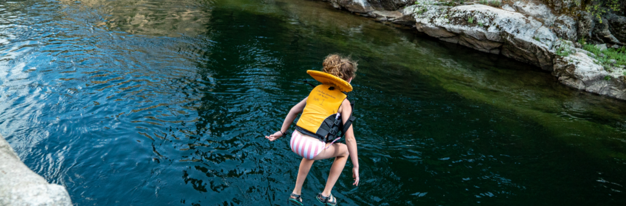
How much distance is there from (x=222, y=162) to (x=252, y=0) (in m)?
17.5

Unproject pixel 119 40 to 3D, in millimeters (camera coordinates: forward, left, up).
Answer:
(10758, 5971, 1924)

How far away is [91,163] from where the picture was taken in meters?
4.81

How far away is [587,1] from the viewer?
14414mm

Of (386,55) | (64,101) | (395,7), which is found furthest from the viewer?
(395,7)

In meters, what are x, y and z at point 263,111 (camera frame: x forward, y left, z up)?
(6.99, 1.00, -0.17)

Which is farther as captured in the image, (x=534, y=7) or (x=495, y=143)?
(x=534, y=7)

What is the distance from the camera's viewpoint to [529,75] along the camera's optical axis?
12438 millimetres

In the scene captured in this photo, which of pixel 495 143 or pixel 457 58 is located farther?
pixel 457 58

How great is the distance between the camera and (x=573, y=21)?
14164 mm

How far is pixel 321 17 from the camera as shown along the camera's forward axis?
18781 millimetres

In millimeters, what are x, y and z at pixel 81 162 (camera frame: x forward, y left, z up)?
(4820, 3208, -820)

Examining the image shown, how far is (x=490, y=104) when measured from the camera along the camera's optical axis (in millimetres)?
9008

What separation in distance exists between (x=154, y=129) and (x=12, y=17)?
1117cm

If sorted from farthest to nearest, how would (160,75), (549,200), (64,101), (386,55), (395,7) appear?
(395,7) → (386,55) → (160,75) → (64,101) → (549,200)

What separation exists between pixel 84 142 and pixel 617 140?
1044cm

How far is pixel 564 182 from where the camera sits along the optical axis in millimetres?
5762

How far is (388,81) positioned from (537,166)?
448 cm

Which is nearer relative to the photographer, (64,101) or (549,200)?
(549,200)

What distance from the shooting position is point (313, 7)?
21562 millimetres

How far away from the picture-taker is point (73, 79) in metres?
7.64

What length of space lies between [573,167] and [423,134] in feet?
8.61

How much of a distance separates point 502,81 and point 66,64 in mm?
12491
